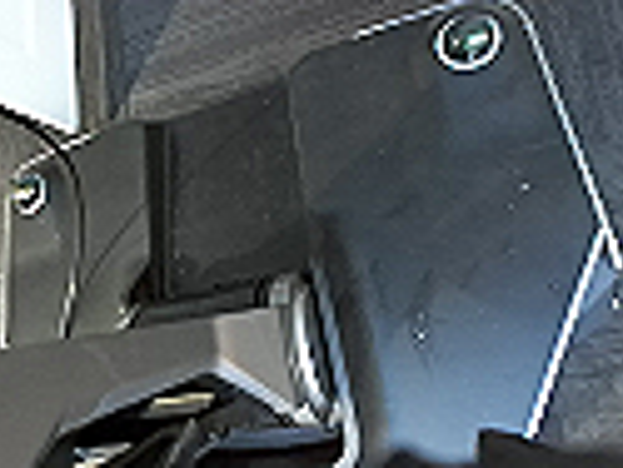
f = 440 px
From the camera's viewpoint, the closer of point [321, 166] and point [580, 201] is point [580, 201].
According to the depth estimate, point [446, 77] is 42 centimeters from the camera.
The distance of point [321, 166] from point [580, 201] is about 22 centimeters.
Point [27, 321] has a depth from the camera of 49 centimeters.
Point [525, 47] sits 41 centimeters from the camera.
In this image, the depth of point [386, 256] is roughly 40 centimeters.
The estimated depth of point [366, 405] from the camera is 38 centimeters.
